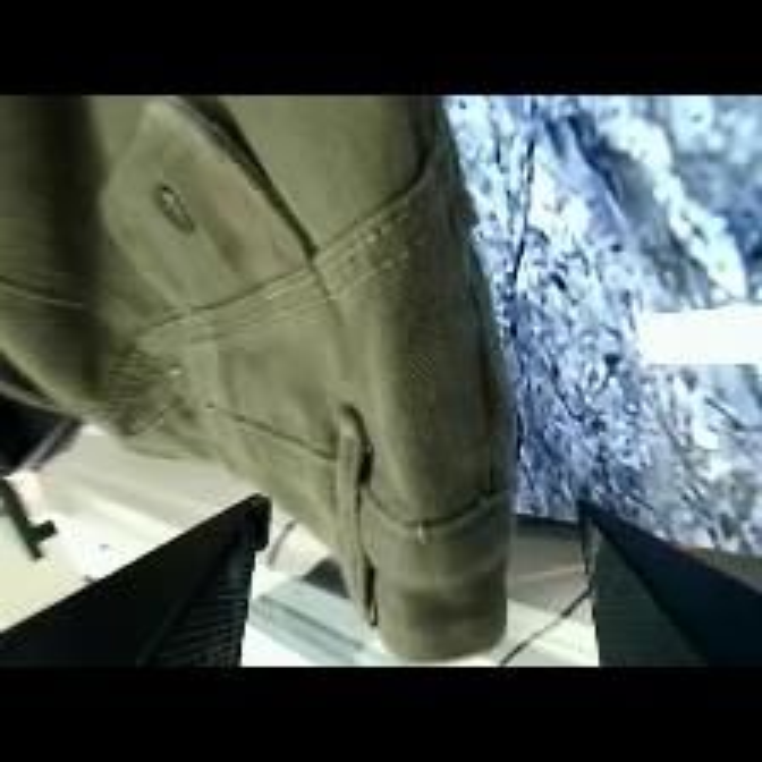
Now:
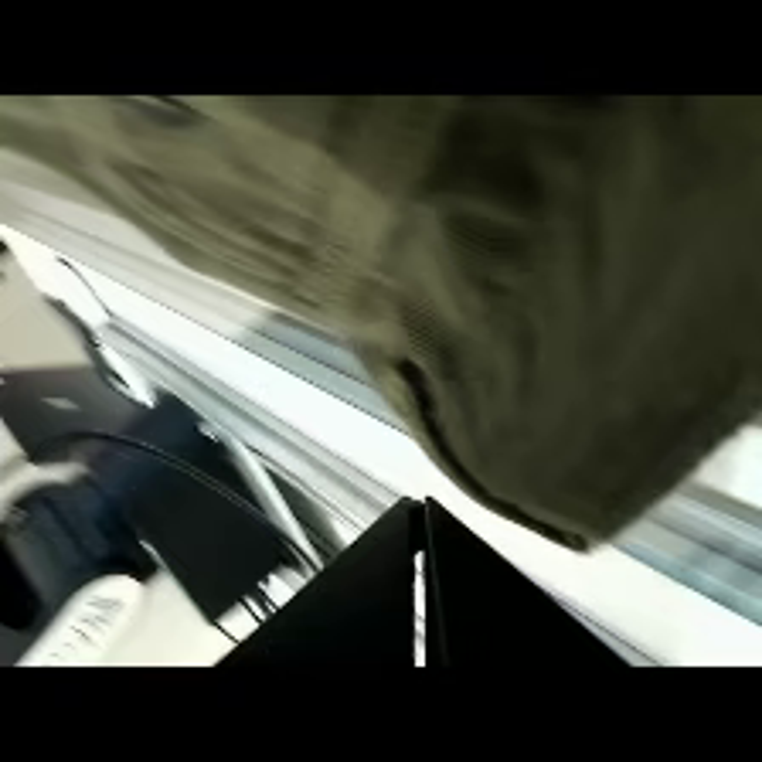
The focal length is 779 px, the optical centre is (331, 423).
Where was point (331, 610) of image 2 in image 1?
on the gripper
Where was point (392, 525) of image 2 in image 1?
on the gripper
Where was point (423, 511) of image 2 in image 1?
on the gripper
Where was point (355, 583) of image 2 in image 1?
on the gripper
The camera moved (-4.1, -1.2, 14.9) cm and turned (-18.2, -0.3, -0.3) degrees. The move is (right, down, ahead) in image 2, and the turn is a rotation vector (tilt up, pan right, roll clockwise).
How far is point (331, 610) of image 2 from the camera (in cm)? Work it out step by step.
Same point in image 1: it moves with the camera, so can't triangulate
Depth ≈ 11.2 cm
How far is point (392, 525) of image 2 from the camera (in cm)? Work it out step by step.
Same point in image 1: it moves with the camera, so can't triangulate
Depth ≈ 14.8 cm
